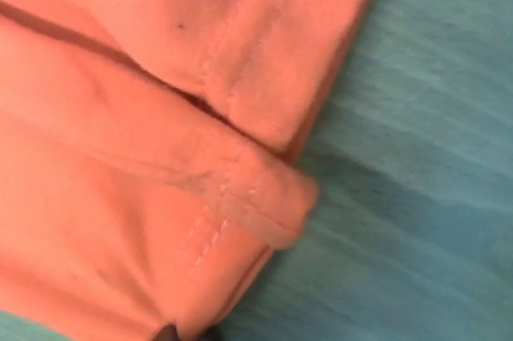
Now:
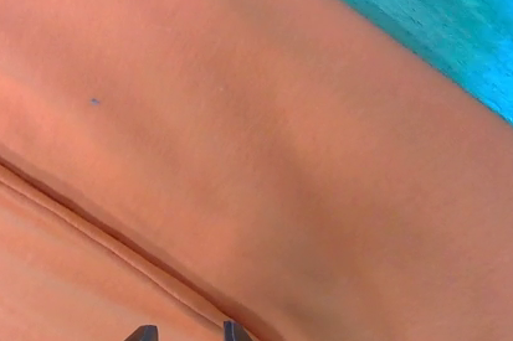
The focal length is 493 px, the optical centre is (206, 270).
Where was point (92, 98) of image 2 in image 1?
out of view
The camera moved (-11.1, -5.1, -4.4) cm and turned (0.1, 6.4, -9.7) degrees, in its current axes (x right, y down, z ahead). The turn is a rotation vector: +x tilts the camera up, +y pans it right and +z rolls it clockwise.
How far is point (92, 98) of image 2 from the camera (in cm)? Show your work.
Same point in image 1: out of view, so can't triangulate
Depth by eye ≈ 15.8 cm
